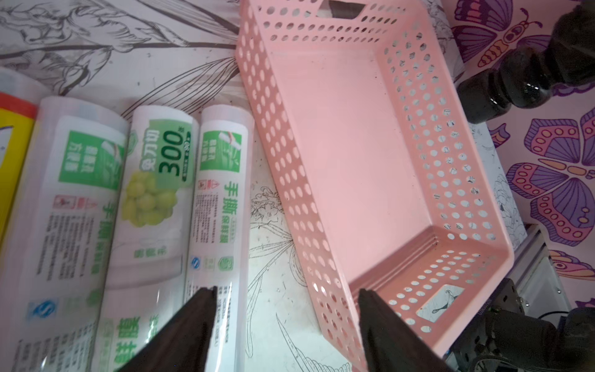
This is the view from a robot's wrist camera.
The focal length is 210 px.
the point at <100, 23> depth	7 in
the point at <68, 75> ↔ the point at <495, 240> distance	19 in
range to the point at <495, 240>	10 in
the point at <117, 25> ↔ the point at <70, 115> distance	5 in
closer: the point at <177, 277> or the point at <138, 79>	The point at <177, 277>
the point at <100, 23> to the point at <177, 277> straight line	9 in
